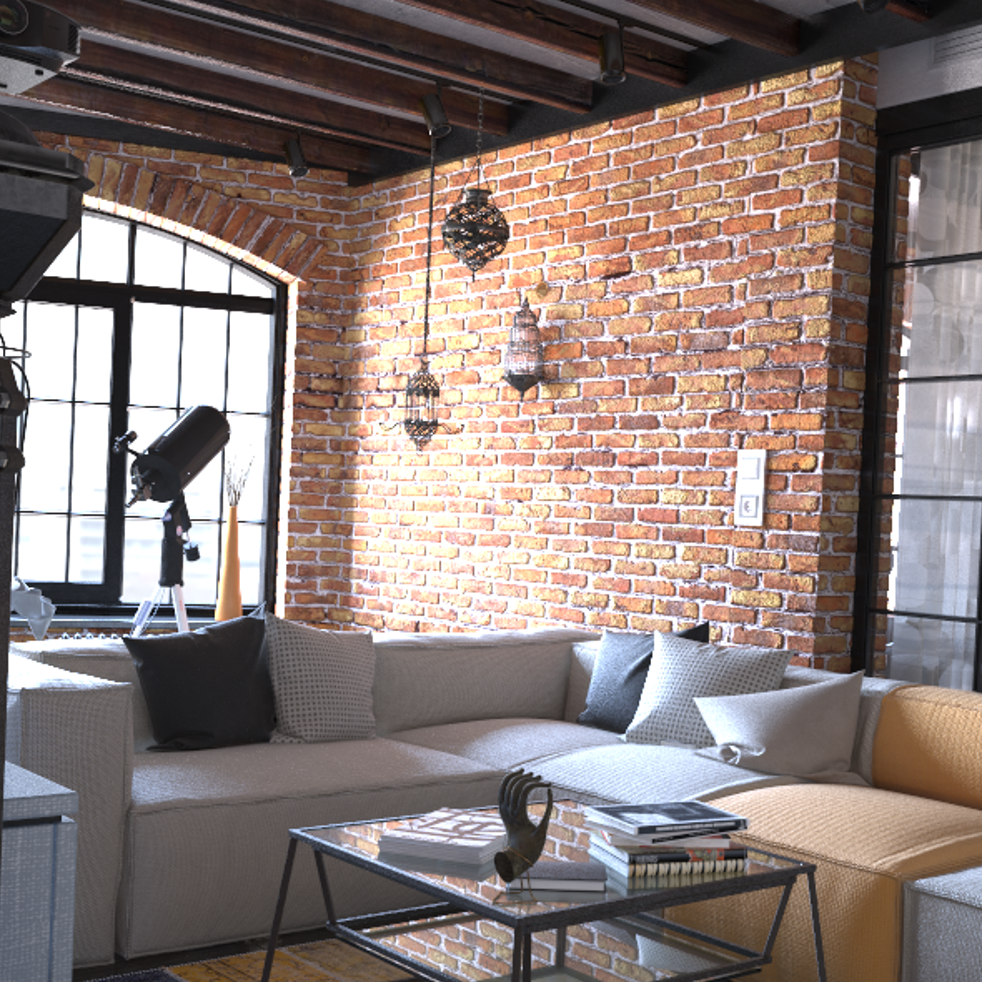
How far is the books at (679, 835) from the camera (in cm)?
291.6
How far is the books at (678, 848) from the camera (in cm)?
291.5
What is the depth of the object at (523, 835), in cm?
258.2
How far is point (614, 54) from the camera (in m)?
4.82
